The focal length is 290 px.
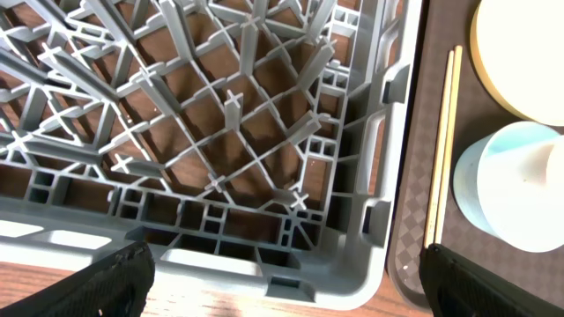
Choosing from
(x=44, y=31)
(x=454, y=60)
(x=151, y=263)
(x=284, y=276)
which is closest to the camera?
(x=151, y=263)

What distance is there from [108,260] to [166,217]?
0.176 m

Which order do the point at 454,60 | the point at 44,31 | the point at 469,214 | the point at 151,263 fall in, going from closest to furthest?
the point at 151,263
the point at 44,31
the point at 469,214
the point at 454,60

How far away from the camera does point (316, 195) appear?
0.269m

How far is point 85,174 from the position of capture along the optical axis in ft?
0.755

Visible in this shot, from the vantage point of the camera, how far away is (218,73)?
0.270 m

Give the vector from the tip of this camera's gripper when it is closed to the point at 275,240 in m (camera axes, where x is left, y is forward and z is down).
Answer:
(0.007, 0.160, 0.039)

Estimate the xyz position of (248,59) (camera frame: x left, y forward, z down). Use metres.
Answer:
(0.029, 0.239, -0.084)

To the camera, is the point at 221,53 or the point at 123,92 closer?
the point at 123,92

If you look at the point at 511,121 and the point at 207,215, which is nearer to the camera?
the point at 207,215

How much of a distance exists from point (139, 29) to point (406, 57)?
224mm

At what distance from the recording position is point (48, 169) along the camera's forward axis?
0.224 metres

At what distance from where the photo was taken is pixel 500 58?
0.312 m

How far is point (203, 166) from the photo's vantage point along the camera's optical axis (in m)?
0.256

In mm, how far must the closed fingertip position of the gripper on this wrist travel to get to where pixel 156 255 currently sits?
111

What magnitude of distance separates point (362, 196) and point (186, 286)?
12.4 cm

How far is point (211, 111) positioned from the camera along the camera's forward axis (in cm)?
26.3

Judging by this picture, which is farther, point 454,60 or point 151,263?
point 454,60

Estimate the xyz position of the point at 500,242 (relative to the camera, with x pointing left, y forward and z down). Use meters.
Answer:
(-0.231, 0.302, 0.089)

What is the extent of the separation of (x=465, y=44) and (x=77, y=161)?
395 mm

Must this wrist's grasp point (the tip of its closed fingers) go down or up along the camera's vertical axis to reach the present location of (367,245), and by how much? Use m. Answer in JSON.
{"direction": "down", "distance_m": 0.020}

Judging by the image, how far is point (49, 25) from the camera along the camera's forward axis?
0.241 m

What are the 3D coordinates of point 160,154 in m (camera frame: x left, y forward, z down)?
(0.109, 0.252, -0.004)

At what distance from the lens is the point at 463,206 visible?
0.933 feet

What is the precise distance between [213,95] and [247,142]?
0.052 m

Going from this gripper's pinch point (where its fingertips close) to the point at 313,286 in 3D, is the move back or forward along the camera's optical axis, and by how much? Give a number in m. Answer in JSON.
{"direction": "forward", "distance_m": 0.078}

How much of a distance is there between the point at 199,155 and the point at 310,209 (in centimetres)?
11.2
